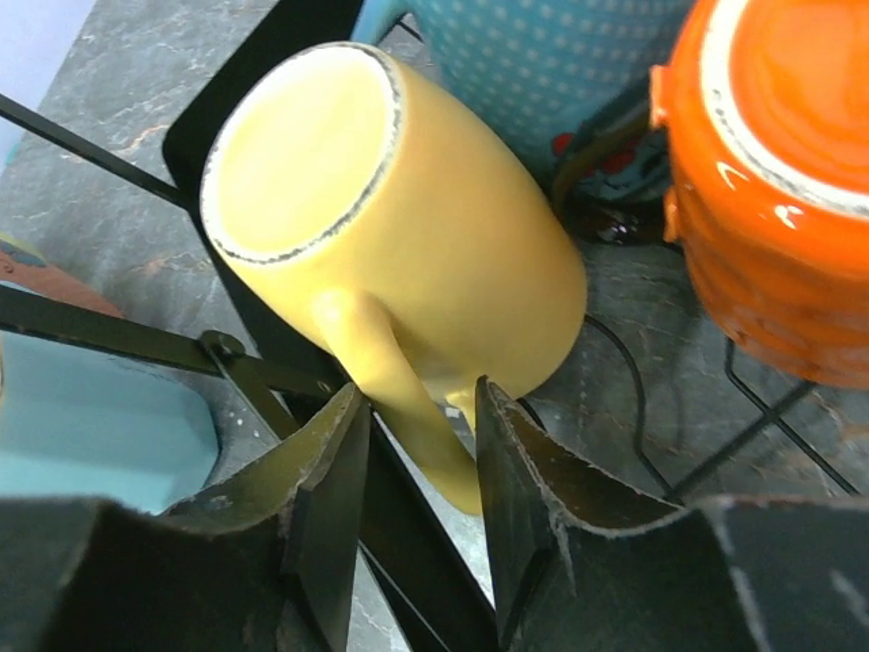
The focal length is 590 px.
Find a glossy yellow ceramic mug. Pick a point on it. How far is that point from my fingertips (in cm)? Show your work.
Where the fingertips would meet: pixel (421, 394), depth ≈ 15.0 cm
Glossy yellow ceramic mug: pixel (397, 231), depth ≈ 12.4 cm
Forward = object depth − fingertip depth = 12.4 − 15.0 = -2.6 cm
Right of the fingertips ≈ -0.5 cm
Down from the fingertips ≈ -3.7 cm
Distance = √(forward² + right² + down²) = √((-2.6)² + (-0.5)² + (-3.7)²) = 4.5 cm
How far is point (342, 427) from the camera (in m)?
0.109
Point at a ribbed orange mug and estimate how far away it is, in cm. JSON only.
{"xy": [846, 204], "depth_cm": 9.0}
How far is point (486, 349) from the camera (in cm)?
15.9
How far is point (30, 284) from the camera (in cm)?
30.0
